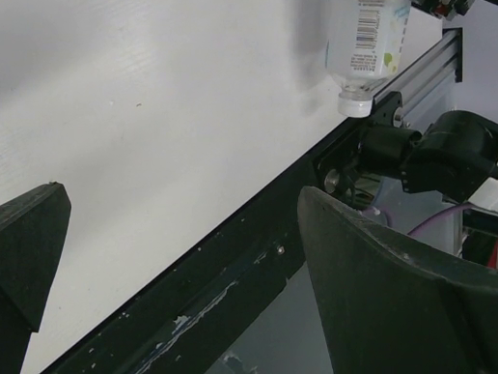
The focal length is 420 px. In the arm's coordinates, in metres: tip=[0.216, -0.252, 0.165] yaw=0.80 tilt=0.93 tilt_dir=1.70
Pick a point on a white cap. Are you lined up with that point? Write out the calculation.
White cap: at (352, 107)
Going straight down, the gripper lands at: (34, 133)
Gap right in the picture: about 0.274 m
Gap up in the picture: about 0.002 m
Picture right, in the arm's axes = (cos(yaw), sin(yaw)) = (cos(0.80), sin(0.80)) = (0.697, 0.717)
Picture up, in the arm's axes = (-sin(yaw), cos(yaw)) = (-0.717, 0.697)
Move = gap right * picture right + gap up * picture up = 0.274 * (0.697, 0.717) + 0.002 * (-0.717, 0.697) = (0.190, 0.198) m
New position = tip + move = (0.216, -0.252) + (0.190, 0.198) = (0.406, -0.054) m
Length of the move = sqrt(0.190^2 + 0.198^2) = 0.274 m
Lined up (within 0.02 m)? 0.274 >= 0.02, so no
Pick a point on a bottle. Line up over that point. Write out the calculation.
Bottle: at (369, 11)
Going straight down, the gripper lands at: (34, 133)
Gap right in the picture: about 0.247 m
Gap up in the picture: about 0.085 m
Picture right, in the arm's axes = (cos(yaw), sin(yaw)) = (cos(0.80), sin(0.80)) = (0.697, 0.717)
Picture up, in the arm's axes = (-sin(yaw), cos(yaw)) = (-0.717, 0.697)
Move = gap right * picture right + gap up * picture up = 0.247 * (0.697, 0.717) + 0.085 * (-0.717, 0.697) = (0.111, 0.236) m
New position = tip + move = (0.216, -0.252) + (0.111, 0.236) = (0.327, -0.016) m
Length of the move = sqrt(0.111^2 + 0.236^2) = 0.261 m
Lined up already (within 0.02 m)? 0.261 >= 0.02, so no
